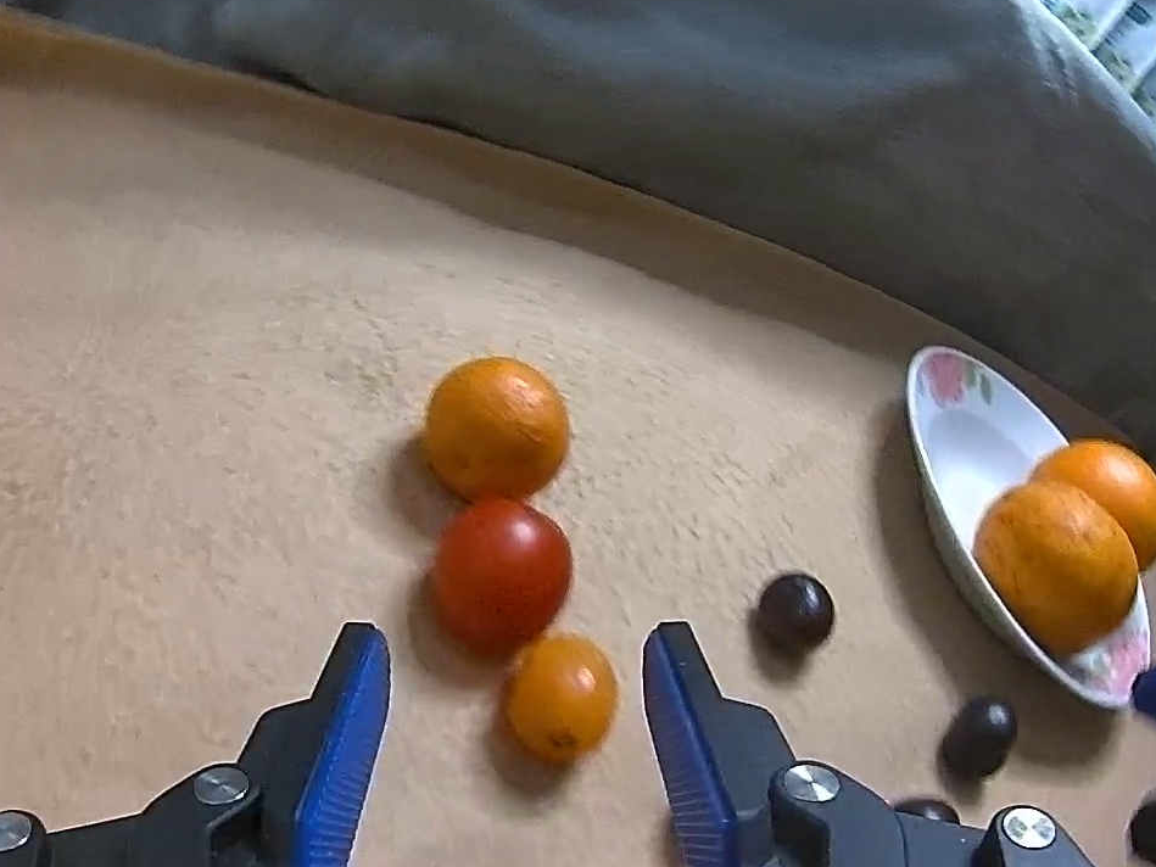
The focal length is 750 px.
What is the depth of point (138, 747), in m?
0.118
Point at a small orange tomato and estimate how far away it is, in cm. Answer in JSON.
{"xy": [564, 682], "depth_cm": 14.7}
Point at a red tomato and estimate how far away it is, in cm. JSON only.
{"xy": [503, 566], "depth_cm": 15.4}
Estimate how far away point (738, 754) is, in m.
0.084
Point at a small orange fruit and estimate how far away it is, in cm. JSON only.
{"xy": [496, 418], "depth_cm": 17.1}
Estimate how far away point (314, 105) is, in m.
0.245
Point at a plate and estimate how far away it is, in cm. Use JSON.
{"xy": [983, 435], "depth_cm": 30.9}
